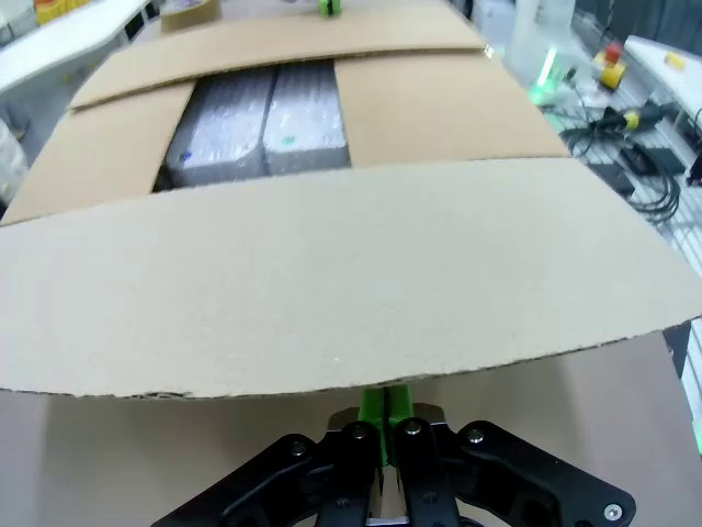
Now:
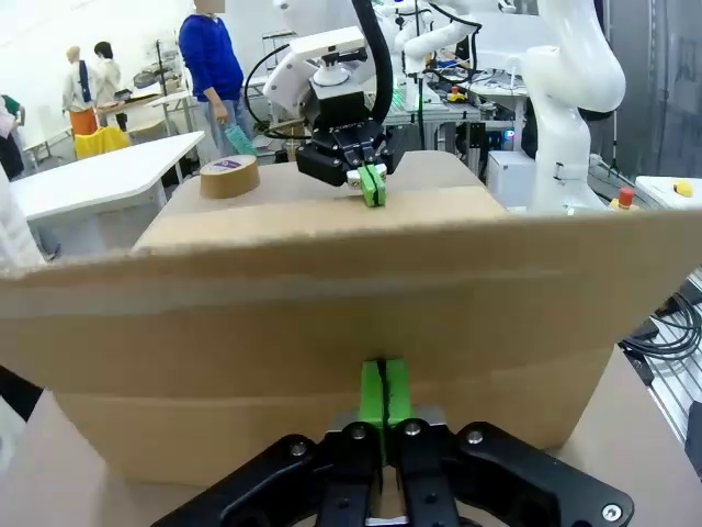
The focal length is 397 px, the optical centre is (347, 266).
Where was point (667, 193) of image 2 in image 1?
[656, 63]
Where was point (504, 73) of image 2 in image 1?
out of view
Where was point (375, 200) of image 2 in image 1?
[329, 7]
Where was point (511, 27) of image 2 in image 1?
out of view
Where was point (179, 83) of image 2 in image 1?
out of view
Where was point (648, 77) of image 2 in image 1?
out of view
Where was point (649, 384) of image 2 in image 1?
hidden
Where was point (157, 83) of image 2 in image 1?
out of view
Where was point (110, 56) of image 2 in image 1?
out of view
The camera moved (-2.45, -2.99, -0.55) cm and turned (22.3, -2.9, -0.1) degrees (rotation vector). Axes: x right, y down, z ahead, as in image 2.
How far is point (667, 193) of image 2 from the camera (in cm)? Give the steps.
In image 1: (656, 63)
Lens distortion: too large to triangulate
Depth ~ 78.1 cm
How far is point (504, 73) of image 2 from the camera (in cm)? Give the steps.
In image 1: out of view, so can't triangulate
Depth ~ 196.1 cm
